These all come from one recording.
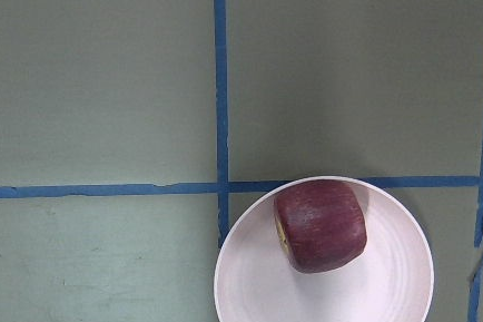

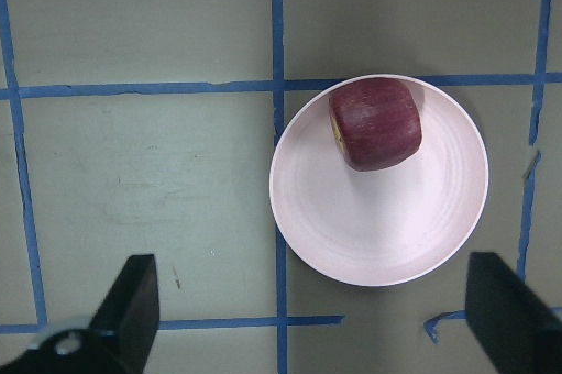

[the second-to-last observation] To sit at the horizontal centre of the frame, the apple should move left.
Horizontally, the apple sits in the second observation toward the right.
